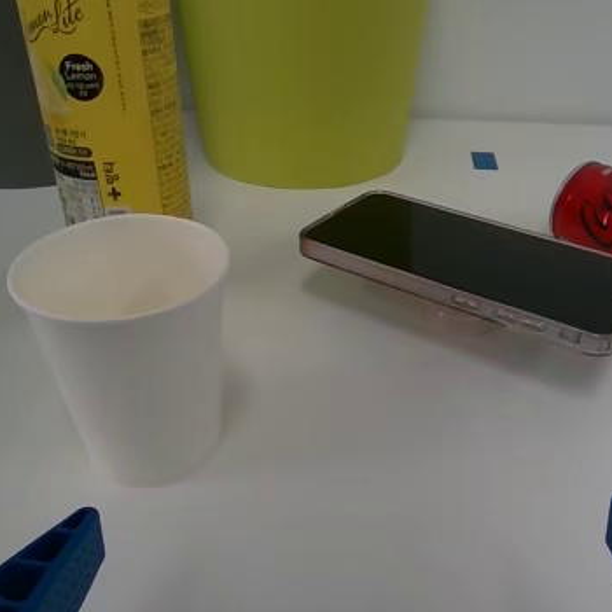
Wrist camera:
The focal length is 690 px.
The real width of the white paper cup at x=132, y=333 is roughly 0.06 meters.
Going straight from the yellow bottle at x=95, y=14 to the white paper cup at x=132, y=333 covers 0.15 meters.
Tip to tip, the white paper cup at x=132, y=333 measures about 0.10 meters.
